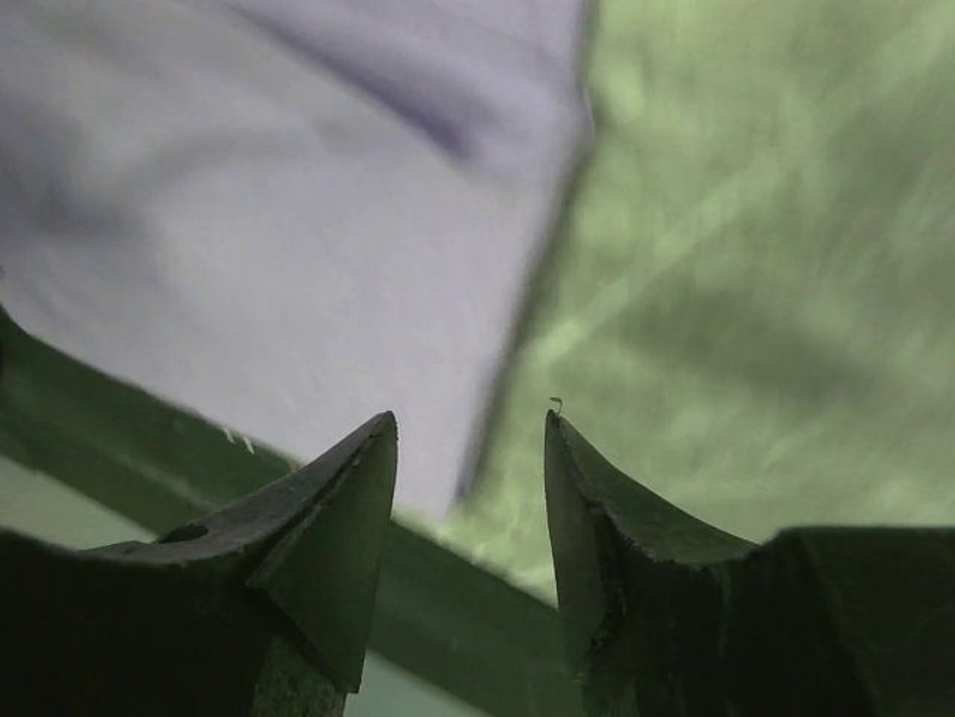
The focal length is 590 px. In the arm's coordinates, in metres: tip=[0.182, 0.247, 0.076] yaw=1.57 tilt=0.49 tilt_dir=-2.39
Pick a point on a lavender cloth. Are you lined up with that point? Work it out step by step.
Lavender cloth: pixel (276, 208)
Going straight down, the gripper lands at: (540, 321)
Gap right in the image ≈ -0.101 m
Gap up in the image ≈ 0.031 m
Image right, in the arm's axes = (cos(yaw), sin(yaw)) = (cos(1.57), sin(1.57)) = (0.001, 1.000)
Image up, in the arm's axes = (-sin(yaw), cos(yaw)) = (-1.000, 0.001)
Move = gap right × image right + gap up × image up = -0.101 × (0.001, 1.000) + 0.031 × (-1.000, 0.001) = (-0.031, -0.101) m
New position = tip + move = (0.182, 0.247) + (-0.031, -0.101) = (0.151, 0.146) m
Length of the move = √((-0.031)² + (-0.101)²) = 0.106 m
Lined up (within 0.02 m)? 0.106 ≥ 0.02, so no
